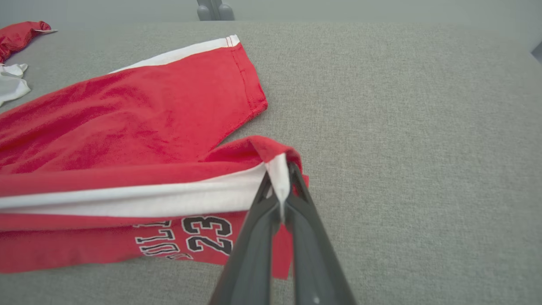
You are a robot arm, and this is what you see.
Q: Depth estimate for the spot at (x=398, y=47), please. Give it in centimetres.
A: about 27.0 centimetres
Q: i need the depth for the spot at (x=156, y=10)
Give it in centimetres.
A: about 66.1 centimetres
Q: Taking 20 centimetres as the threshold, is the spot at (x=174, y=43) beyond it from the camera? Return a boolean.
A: true
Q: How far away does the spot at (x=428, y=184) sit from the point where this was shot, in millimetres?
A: about 180 millimetres
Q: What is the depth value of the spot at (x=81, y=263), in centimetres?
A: about 17.7 centimetres
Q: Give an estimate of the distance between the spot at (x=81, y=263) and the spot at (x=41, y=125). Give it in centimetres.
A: about 15.1 centimetres
